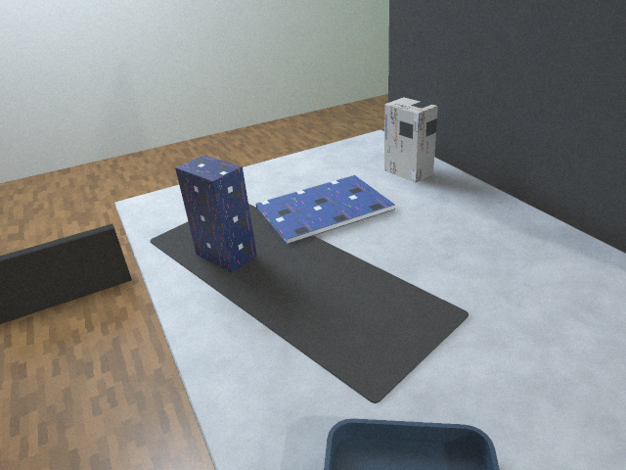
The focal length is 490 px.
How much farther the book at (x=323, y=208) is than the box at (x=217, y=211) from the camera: 204 mm.
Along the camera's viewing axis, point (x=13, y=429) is 1649 mm out.
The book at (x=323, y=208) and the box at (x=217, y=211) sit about 266 mm from each other.
